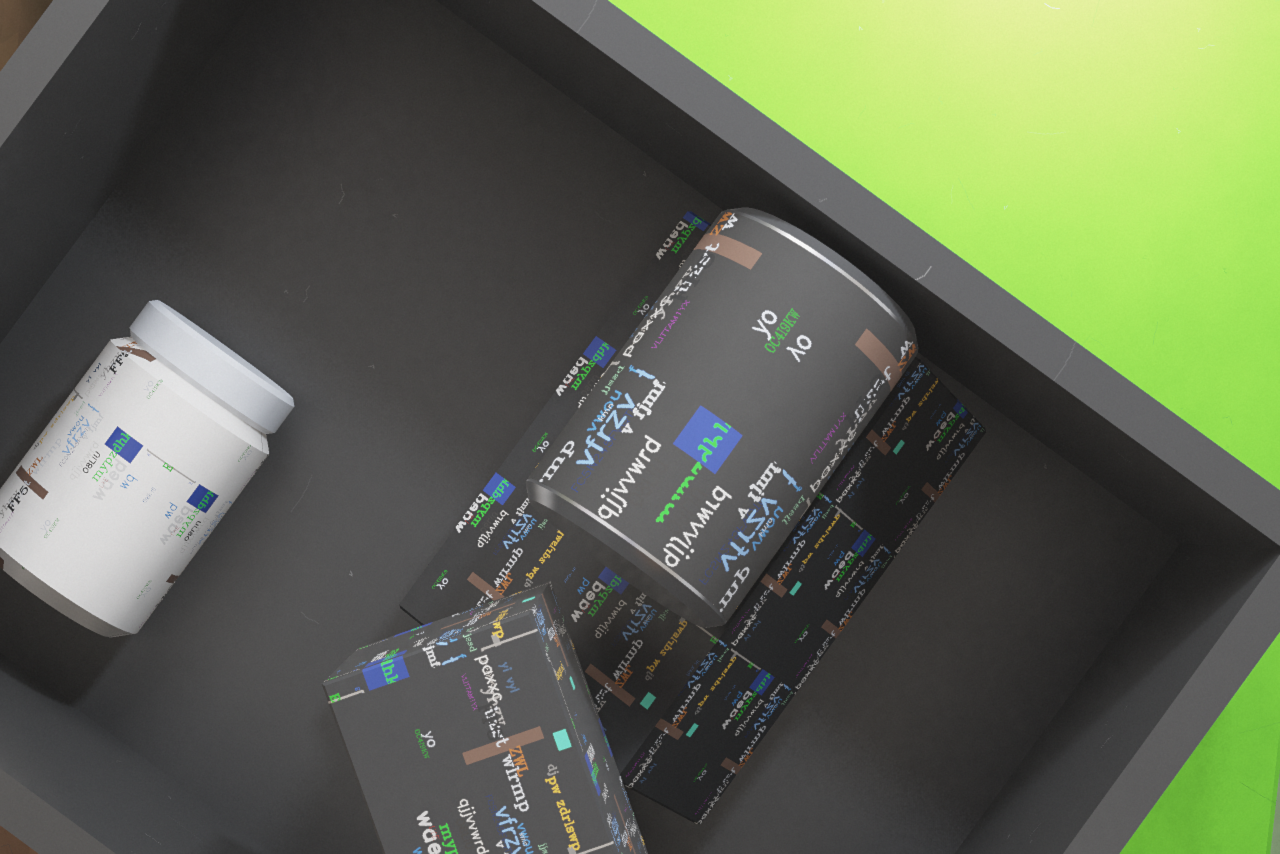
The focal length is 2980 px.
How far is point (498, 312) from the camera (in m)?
1.04
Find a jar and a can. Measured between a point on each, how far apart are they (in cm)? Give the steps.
Jar: pixel (136, 471), depth ≈ 97.3 cm
Can: pixel (724, 414), depth ≈ 86.8 cm
Offset across the image ≈ 19.0 cm
Depth offset = 97.3 - 86.8 = 10.5 cm
Total distance = sqrt(offset across the image^2 + depth offset^2) = sqrt(19.0^2 + 10.5^2) = 21.7 cm
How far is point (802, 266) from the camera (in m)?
0.88
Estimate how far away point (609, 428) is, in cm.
87.5
